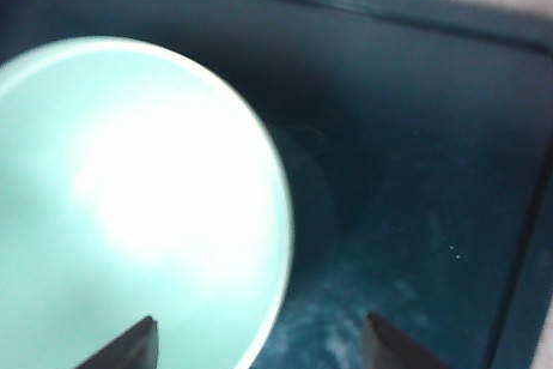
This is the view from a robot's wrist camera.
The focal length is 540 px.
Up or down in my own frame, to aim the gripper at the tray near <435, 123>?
Up.
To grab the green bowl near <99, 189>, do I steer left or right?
Left.
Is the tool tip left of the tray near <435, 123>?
Yes.
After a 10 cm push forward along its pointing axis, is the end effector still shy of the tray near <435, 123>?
No.
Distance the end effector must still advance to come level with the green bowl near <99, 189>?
Approximately 10.0 cm.
